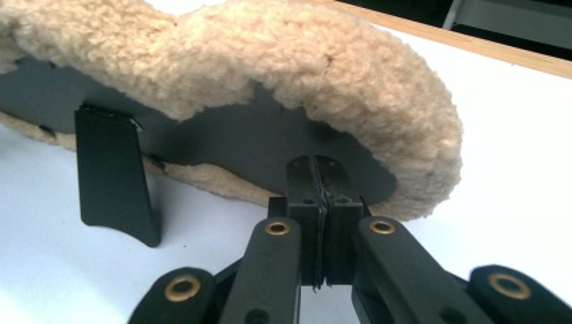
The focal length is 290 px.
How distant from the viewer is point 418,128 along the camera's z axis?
97 millimetres

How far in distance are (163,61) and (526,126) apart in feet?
0.948

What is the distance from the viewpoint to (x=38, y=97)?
162mm

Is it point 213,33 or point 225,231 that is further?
point 225,231

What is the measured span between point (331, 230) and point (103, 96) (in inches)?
4.84

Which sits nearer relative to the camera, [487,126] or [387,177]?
[387,177]

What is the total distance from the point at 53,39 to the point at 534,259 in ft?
0.822

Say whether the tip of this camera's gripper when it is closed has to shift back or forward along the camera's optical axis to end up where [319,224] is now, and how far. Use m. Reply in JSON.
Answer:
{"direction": "back", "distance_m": 0.034}

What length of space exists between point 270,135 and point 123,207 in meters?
0.107

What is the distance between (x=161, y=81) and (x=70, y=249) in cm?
12.3

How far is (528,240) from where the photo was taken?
0.569 ft

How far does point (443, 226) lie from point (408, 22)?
32.1 cm

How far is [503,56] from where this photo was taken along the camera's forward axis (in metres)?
0.338

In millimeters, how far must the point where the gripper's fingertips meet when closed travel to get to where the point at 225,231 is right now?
83

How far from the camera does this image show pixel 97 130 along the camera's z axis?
15.1cm

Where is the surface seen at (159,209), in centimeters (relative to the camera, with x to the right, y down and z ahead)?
(-7.7, 3.0, 18.0)

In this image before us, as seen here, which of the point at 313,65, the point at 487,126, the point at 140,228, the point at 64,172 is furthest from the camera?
the point at 487,126

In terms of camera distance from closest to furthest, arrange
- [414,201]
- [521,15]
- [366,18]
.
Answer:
[414,201]
[366,18]
[521,15]

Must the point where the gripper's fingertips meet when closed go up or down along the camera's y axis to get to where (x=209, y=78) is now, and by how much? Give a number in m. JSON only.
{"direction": "up", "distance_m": 0.034}

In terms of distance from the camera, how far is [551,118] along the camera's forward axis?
10.15 inches

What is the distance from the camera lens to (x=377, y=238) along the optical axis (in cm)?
6.7

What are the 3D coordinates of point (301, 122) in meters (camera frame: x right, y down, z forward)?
(0.005, -0.012, 0.092)

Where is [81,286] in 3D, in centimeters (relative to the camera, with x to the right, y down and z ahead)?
(-10.4, 6.4, 14.8)

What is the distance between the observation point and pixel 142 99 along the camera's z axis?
109mm

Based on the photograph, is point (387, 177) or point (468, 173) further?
point (468, 173)

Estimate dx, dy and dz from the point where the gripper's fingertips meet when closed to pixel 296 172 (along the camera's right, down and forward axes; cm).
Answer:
(-0.5, -0.3, -1.9)

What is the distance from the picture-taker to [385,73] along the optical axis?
9.3 centimetres
